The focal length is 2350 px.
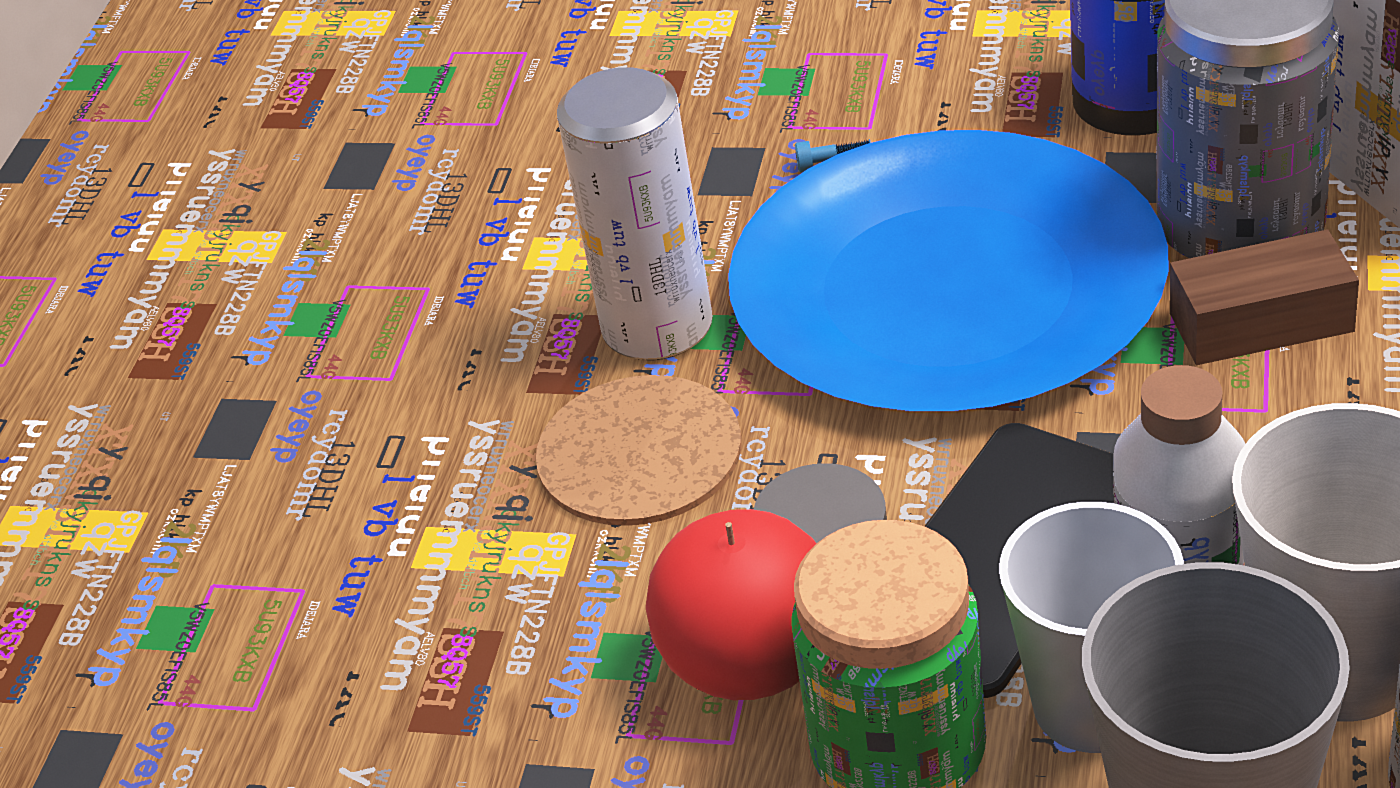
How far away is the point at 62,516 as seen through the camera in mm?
1067

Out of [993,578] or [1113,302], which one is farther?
[1113,302]

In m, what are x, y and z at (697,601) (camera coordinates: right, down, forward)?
(-0.001, 0.079, 0.894)

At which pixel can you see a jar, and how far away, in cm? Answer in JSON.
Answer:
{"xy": [1244, 121], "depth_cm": 102.4}

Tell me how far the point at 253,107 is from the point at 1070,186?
0.46 meters

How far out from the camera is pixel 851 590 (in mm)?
841

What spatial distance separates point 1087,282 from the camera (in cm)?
108.6

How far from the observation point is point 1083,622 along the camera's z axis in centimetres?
91.3

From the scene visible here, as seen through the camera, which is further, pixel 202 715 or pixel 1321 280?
pixel 1321 280

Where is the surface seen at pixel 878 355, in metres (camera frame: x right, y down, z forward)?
(0.081, -0.018, 1.071)

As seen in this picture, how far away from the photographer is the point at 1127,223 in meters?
1.10

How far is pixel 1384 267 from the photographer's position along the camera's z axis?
1078mm

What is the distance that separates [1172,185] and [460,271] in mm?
348

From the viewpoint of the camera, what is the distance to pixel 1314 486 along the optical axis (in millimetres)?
896

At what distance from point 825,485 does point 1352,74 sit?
322 millimetres

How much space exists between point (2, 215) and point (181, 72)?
14.2 centimetres

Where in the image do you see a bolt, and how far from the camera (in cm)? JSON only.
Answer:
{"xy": [820, 152], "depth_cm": 117.8}

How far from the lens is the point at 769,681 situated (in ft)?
2.96
